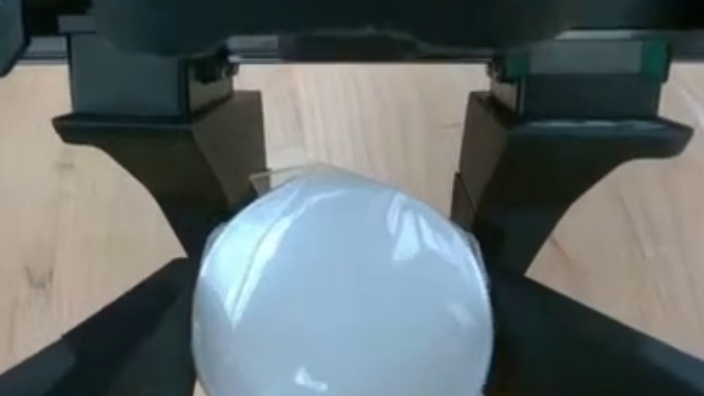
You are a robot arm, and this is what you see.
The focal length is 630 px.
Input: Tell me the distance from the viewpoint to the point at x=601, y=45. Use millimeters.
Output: That's 112 millimeters.
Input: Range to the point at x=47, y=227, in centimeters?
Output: It's about 21.7 centimeters away.
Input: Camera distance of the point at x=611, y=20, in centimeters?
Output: Maybe 11.4 centimeters.
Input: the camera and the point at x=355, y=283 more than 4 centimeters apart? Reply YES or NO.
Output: YES
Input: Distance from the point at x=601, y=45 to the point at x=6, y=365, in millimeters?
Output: Best guess: 196 millimeters.
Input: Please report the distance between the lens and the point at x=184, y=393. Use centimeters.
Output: Somewhere near 9.2 centimeters.
